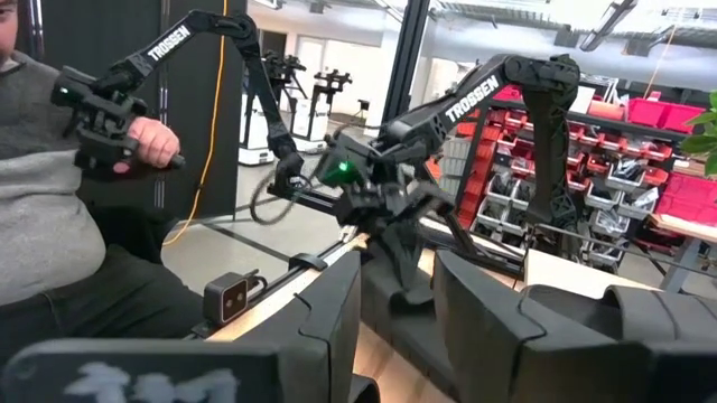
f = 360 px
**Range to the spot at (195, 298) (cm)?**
70.9cm.

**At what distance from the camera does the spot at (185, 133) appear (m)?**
2.020m.

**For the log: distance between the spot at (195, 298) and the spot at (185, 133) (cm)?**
157.5cm.

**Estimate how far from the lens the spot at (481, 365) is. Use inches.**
2.8in.

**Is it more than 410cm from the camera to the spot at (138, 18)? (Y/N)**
N.

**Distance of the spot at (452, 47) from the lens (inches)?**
178.7in.

